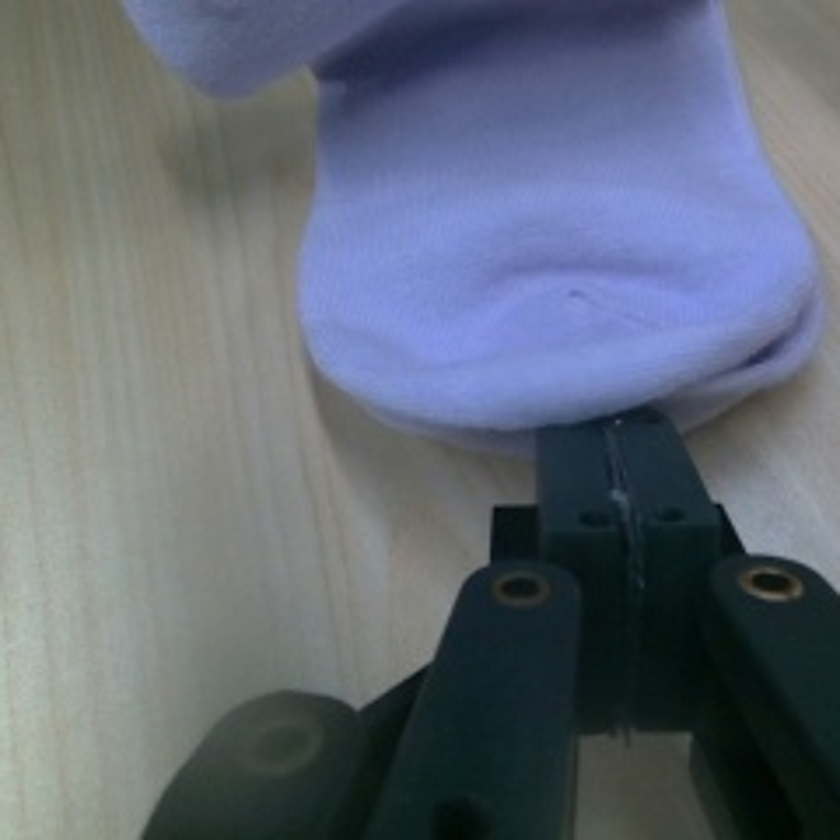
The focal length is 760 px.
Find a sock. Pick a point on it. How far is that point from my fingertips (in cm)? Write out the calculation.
Where the fingertips would meet: pixel (591, 463), depth: about 11.2 cm
Sock: pixel (561, 257), depth: about 10.6 cm
Forward = object depth - fingertip depth = 10.6 - 11.2 = -0.6 cm
Right of the fingertips: about -0.5 cm
Down from the fingertips: about -2.9 cm
Distance = sqrt(forward^2 + right^2 + down^2) = sqrt((-0.6)^2 + (-0.5)^2 + (-2.9)^2) = 3.0 cm
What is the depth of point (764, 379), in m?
0.104
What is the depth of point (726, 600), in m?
0.062
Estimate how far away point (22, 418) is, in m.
0.135
